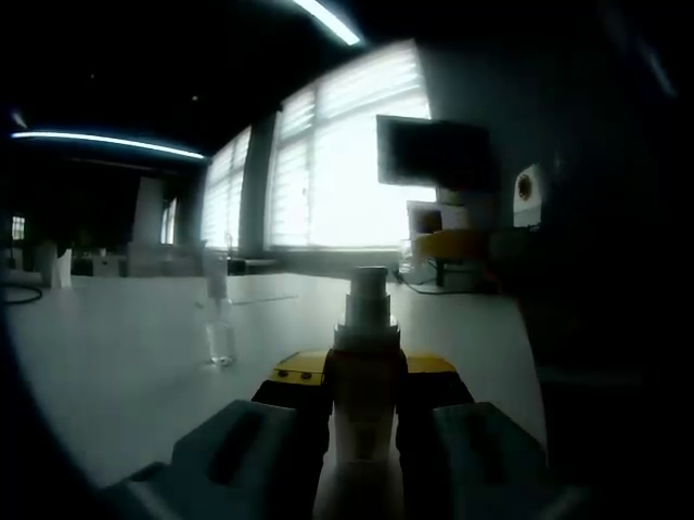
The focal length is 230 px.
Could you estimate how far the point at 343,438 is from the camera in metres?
0.088

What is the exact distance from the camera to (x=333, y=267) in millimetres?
1757

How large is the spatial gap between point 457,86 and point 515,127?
49.8 cm

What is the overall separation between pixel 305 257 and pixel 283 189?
2.501 feet

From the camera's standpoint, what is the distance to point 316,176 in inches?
75.39

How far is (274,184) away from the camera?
2.269m

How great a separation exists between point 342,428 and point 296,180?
2179mm

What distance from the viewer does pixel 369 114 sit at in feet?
5.325

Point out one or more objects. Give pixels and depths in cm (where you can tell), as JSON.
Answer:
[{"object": "dark monitor", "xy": [434, 151], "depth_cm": 96.2}, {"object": "white bench", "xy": [131, 356]}, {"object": "clear cover", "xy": [219, 330]}, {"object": "pump bottle", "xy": [368, 375], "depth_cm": 8.4}]

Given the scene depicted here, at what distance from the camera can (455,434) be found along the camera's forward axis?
43 millimetres

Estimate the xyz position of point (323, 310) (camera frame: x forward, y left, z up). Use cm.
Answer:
(50.4, 7.0, -13.3)

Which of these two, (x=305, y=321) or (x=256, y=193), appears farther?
(x=256, y=193)

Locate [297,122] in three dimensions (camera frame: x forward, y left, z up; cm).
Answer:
(212.9, 60.6, 134.9)

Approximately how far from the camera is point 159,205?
3.515 m

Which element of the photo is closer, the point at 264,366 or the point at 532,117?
the point at 264,366

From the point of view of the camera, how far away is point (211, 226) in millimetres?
3198

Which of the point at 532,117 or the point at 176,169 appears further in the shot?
the point at 176,169

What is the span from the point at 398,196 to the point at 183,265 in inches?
52.40
